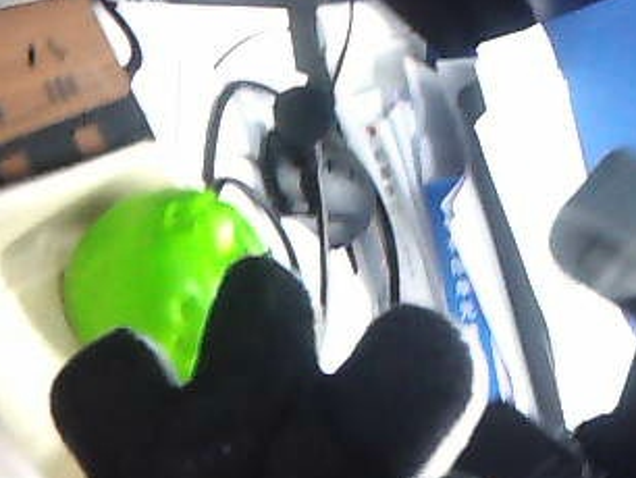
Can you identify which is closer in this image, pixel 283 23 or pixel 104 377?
pixel 104 377

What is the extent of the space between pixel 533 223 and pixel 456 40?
0.810 ft

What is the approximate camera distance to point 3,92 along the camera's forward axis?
1.148 ft

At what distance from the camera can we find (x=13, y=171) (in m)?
0.343

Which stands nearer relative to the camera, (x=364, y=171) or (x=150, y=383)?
(x=150, y=383)

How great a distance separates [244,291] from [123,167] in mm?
239

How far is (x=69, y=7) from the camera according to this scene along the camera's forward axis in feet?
1.285

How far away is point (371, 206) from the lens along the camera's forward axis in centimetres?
63.0

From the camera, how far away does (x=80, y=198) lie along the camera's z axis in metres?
0.375

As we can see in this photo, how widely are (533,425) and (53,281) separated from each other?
9.13 inches

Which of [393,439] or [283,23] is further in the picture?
[283,23]

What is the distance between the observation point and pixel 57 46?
38.0 centimetres

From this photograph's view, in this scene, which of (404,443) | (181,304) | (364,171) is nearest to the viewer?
(404,443)

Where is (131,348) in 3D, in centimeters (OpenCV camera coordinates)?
(-2.7, 1.6, 14.0)

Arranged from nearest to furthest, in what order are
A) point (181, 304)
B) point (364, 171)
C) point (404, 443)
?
point (404, 443) < point (181, 304) < point (364, 171)

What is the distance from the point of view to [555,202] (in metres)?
0.741

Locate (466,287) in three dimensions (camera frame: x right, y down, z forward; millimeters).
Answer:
(105, 34, 660)

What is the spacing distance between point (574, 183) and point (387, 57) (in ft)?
0.655

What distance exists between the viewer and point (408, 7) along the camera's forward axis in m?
0.785

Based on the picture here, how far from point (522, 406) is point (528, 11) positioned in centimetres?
35.7

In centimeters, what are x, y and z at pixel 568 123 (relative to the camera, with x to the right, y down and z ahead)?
(22.2, -10.3, 82.9)

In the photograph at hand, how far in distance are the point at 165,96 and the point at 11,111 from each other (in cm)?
15.8

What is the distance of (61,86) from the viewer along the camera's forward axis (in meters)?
0.375
